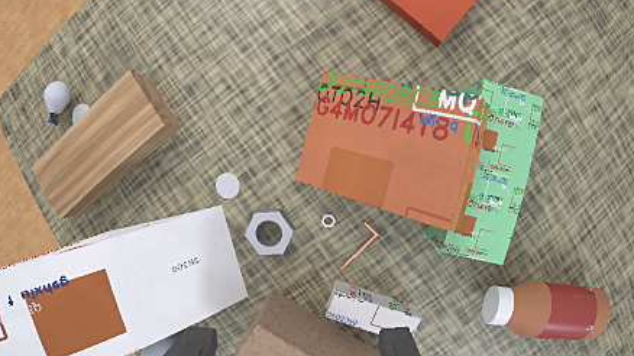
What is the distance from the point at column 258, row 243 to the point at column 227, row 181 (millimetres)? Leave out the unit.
55

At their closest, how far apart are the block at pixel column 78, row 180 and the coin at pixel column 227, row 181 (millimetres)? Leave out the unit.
51

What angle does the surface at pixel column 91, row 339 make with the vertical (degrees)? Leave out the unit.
35

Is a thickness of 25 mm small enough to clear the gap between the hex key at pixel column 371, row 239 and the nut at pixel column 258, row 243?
yes

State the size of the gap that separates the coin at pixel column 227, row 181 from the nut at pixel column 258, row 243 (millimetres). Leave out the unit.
21

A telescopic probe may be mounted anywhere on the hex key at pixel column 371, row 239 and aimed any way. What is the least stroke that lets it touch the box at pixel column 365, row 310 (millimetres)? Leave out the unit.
10

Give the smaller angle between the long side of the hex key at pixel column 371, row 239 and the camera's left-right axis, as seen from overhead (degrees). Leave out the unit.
46

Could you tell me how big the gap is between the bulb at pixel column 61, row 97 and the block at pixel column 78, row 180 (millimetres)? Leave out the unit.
23

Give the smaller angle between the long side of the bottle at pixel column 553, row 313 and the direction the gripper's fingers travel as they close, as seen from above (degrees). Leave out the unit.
11

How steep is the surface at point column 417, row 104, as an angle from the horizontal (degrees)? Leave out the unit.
33

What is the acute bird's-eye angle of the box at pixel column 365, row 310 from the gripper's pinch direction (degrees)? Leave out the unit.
19

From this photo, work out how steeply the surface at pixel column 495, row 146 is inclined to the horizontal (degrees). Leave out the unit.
0

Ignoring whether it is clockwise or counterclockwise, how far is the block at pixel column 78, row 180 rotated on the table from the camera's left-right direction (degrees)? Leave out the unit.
37

